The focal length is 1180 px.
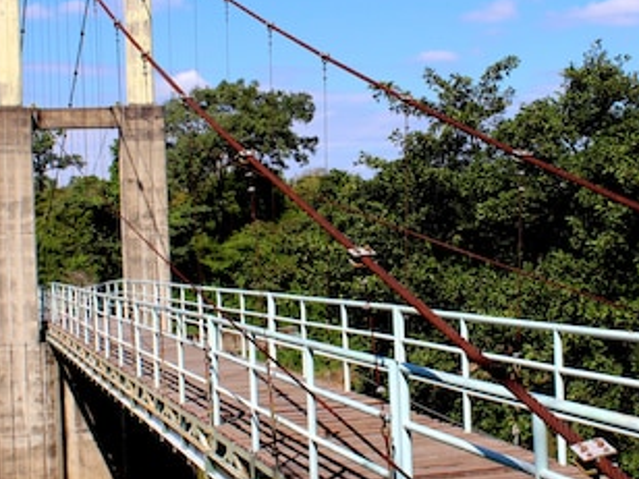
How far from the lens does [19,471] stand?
1646cm

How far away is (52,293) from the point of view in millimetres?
18283

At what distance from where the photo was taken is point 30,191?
16516 mm

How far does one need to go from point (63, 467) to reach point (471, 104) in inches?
325

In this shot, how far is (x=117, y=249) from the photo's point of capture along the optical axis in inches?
1380

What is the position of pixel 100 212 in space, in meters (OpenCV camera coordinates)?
(-6.56, -0.82, 35.80)

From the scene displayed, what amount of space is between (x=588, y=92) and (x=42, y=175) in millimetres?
38184

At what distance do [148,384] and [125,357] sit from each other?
313 centimetres

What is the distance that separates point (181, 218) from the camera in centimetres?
3474

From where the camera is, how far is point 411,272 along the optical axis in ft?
56.8

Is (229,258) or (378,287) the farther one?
(229,258)

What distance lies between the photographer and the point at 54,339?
641 inches

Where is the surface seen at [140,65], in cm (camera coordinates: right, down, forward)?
(-260, -253, 1715)

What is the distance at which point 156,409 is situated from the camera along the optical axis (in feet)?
29.8

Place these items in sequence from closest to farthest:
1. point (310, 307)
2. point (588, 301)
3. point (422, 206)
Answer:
1. point (588, 301)
2. point (422, 206)
3. point (310, 307)

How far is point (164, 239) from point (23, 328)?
228 cm

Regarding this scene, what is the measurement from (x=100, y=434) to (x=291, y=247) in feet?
19.3

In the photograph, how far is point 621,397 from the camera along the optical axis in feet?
49.5

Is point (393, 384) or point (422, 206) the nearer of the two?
point (393, 384)

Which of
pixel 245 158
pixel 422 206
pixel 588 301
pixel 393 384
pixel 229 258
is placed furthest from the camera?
pixel 229 258

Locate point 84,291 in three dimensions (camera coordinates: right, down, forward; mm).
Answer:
(-3109, 679, 15841)

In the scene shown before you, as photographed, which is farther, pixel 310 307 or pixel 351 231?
pixel 310 307

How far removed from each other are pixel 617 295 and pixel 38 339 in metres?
7.96
